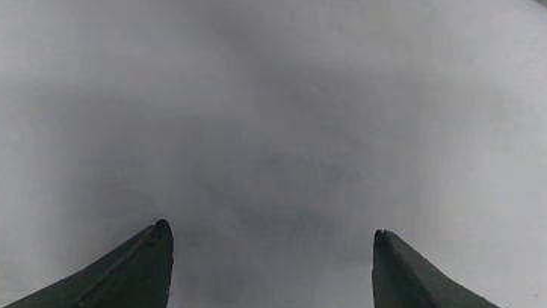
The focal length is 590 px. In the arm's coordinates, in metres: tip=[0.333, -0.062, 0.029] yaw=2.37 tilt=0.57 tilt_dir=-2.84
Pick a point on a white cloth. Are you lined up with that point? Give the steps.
White cloth: pixel (103, 20)
Going straight down, the gripper lands at: (254, 210)
Offset right in the picture ≈ -0.035 m
Offset up in the picture ≈ 0.054 m
Picture right, in the arm's axes = (cos(yaw), sin(yaw)) = (cos(2.37), sin(2.37)) = (-0.717, 0.697)
Picture up, in the arm's axes = (-sin(yaw), cos(yaw)) = (-0.697, -0.717)
Move = offset right × picture right + offset up × picture up = -0.035 × (-0.717, 0.697) + 0.054 × (-0.697, -0.717) = (-0.013, -0.063) m
New position = tip + move = (0.333, -0.062) + (-0.013, -0.063) = (0.320, -0.125) m
Distance to move = √((-0.013)² + (-0.063)²) = 0.064 m
Lined up (within 0.02 m)? 0.064 ≥ 0.02, so no
